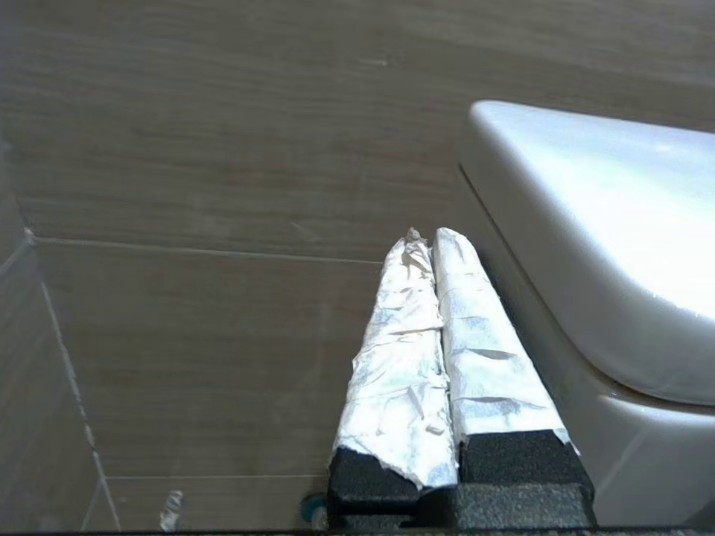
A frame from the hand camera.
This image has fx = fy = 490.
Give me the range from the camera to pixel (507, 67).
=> 32.1 centimetres
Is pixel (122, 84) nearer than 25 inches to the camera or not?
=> yes
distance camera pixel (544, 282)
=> 14.6 centimetres
